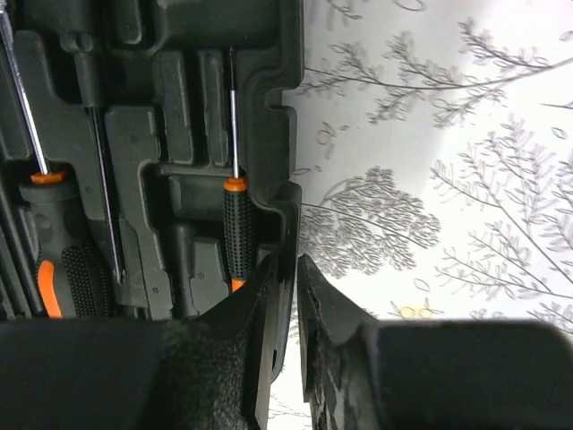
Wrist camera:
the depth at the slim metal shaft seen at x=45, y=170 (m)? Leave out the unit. 0.156
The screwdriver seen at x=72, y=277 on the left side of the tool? Yes.
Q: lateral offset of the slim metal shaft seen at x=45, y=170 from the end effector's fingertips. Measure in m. left by 0.109
